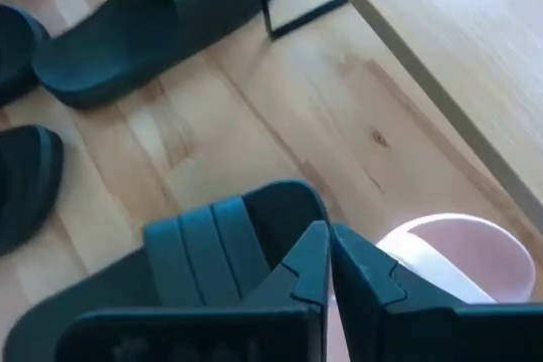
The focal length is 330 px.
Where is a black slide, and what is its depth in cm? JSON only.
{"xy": [23, 149], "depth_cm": 26.4}
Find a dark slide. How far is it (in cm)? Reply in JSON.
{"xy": [209, 255], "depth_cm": 20.6}
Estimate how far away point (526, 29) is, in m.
0.312
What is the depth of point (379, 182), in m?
0.278
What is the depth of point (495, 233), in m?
0.238
